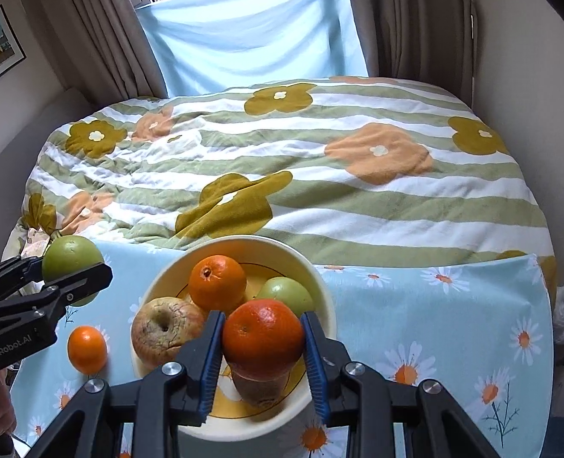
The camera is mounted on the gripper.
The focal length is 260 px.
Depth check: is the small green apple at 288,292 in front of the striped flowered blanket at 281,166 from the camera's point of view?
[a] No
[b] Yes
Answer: [b] Yes
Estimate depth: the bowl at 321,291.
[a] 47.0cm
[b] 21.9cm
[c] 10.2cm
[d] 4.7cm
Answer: [b] 21.9cm
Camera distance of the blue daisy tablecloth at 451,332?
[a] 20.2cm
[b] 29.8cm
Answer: [a] 20.2cm
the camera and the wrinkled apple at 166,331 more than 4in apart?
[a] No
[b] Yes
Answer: [b] Yes
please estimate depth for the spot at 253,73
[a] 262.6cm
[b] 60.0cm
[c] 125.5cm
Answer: [c] 125.5cm
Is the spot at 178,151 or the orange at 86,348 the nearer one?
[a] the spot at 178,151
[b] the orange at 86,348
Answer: [b] the orange at 86,348
